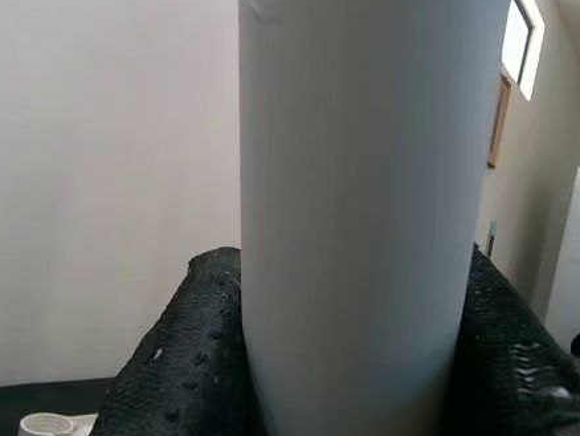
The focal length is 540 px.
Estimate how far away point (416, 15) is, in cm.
6.0
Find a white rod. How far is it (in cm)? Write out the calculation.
Position in the image: (374, 3)
Endpoints: (242, 218), (474, 218)
Size in the image = 474 − 242 = 232 px
True size ≈ 2.7 cm
Depth = focal length × true size / size in the image = 540 × 2.7 / 232 = 6.3 cm
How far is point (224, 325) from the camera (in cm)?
6.7
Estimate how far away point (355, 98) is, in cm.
6.1
